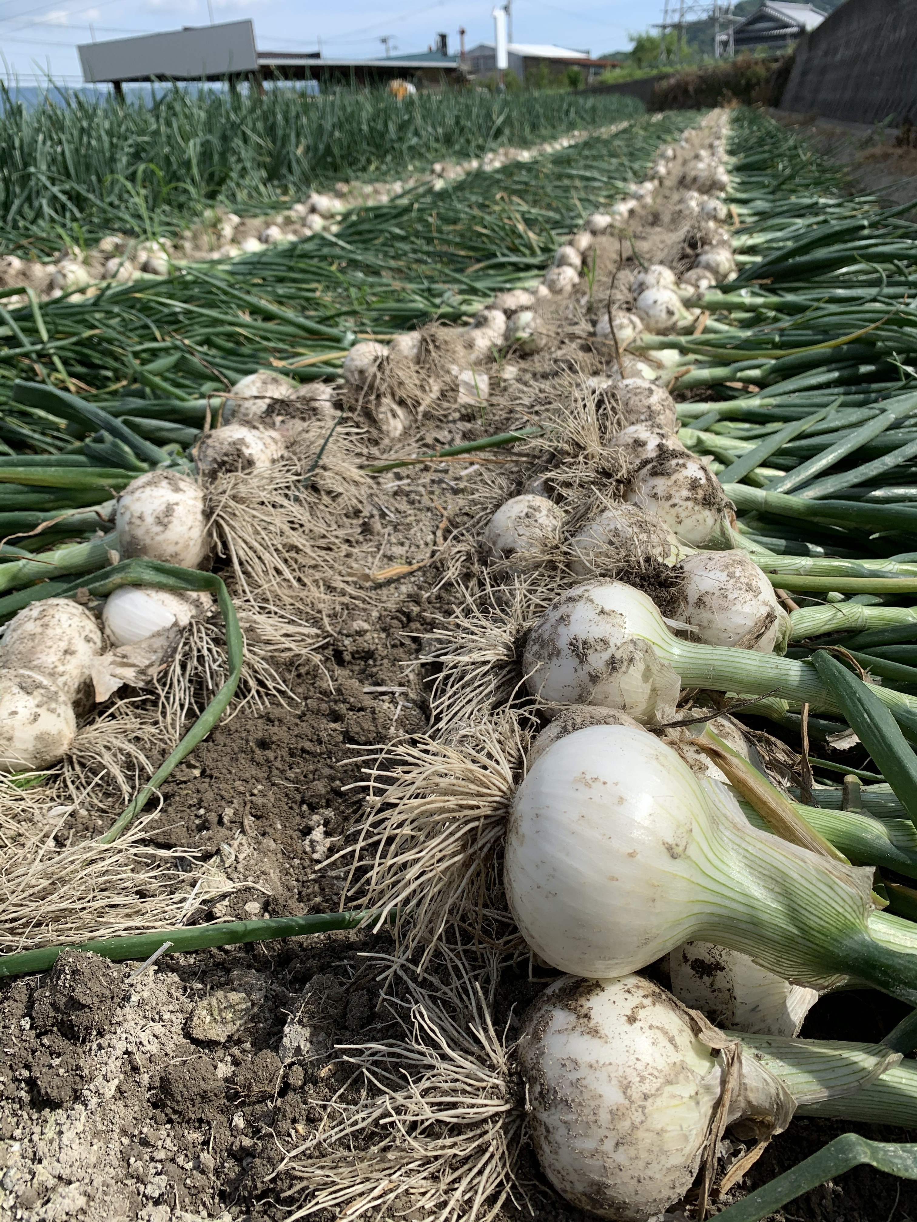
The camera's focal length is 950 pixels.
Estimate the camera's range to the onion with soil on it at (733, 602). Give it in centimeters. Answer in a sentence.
The distance from the camera to the onion with soil on it at (733, 602) is 59.3 cm.

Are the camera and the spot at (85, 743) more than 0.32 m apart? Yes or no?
yes

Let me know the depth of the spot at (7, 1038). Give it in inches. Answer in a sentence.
Looking through the camera, the spot at (7, 1038) is about 21.9 in away.

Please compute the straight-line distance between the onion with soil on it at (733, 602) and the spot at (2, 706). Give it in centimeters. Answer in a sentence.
The onion with soil on it at (733, 602) and the spot at (2, 706) are 47.1 cm apart.

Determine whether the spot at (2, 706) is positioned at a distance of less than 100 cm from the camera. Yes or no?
yes

